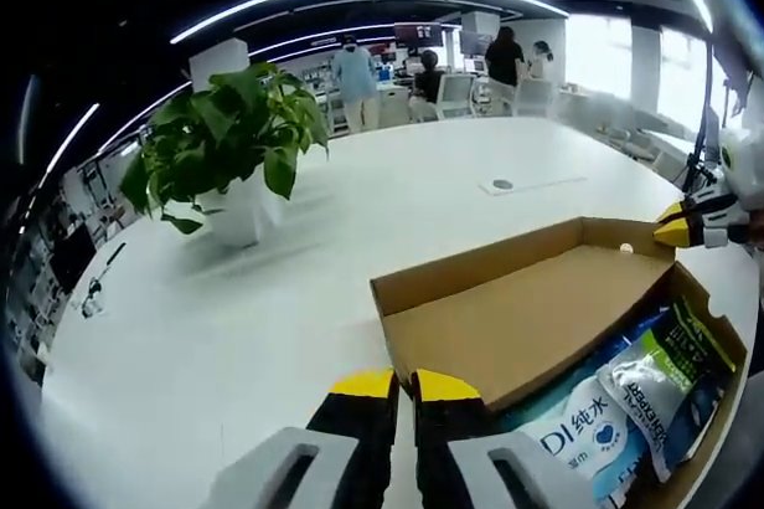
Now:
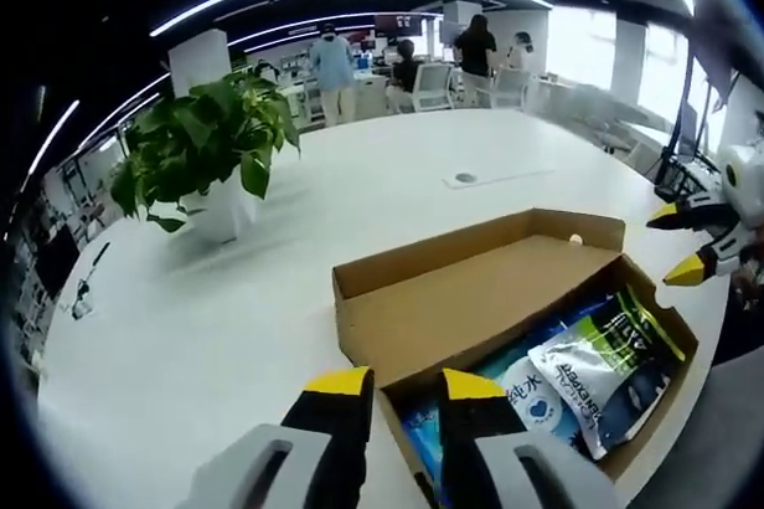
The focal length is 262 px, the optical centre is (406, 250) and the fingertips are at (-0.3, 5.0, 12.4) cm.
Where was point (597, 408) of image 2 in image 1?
[662, 429]
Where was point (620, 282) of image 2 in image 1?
[676, 292]
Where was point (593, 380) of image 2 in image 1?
[658, 399]
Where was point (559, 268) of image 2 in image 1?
[619, 280]
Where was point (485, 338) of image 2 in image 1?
[560, 359]
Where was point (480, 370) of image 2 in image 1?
[544, 395]
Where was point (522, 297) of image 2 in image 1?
[589, 311]
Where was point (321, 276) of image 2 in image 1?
[352, 285]
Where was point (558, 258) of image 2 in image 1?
[614, 269]
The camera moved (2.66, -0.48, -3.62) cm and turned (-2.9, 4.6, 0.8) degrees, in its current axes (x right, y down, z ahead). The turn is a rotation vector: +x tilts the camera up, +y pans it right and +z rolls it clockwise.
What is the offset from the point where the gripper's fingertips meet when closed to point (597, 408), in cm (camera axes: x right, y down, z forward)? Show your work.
In image 1: (662, 429)
Lens distortion: too large to triangulate
Depth by eye ~ 13.6 cm
Right of the camera ~ 15.0 cm
Down from the camera ~ 12.5 cm
From the fingertips = (right, down, depth) - fingertips = (15.0, 12.5, 13.6) - (-0.3, 5.0, 12.4) = (15.3, 7.5, 1.2) cm
Between the fingers? no
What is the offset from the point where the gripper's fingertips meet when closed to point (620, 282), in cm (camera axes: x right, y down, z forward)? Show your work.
In image 1: (676, 292)
Lens distortion: too large to triangulate
Depth by eye ~ 22.6 cm
Right of the camera ~ 24.7 cm
Down from the camera ~ 3.7 cm
From the fingertips = (right, down, depth) - fingertips = (24.7, 3.7, 22.6) - (-0.3, 5.0, 12.4) = (25.0, -1.3, 10.2) cm
Between the fingers? no
